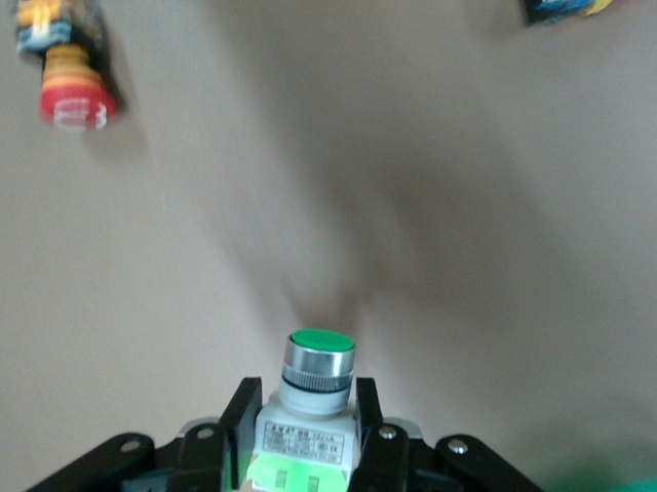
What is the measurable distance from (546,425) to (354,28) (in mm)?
273

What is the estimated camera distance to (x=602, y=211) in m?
0.240

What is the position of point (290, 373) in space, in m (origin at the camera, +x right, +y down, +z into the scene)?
(-0.016, 0.047, 0.151)

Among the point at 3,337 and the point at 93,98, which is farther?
the point at 3,337

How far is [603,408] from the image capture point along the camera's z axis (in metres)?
0.243

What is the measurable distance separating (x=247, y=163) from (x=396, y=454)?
191 millimetres

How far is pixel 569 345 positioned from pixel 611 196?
9.5cm

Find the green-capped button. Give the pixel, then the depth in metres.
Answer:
[317, 374], 0.147 metres

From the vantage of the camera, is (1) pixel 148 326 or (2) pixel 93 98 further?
(1) pixel 148 326

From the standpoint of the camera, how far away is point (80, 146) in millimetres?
249

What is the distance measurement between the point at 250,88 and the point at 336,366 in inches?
7.07

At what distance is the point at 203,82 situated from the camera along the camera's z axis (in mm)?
245

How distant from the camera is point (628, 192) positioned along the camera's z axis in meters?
0.238

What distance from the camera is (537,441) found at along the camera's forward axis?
0.246 m

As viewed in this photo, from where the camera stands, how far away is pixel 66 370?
25.7 cm

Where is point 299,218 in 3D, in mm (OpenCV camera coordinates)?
(-20, -20, 246)

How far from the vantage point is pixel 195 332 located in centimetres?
25.3
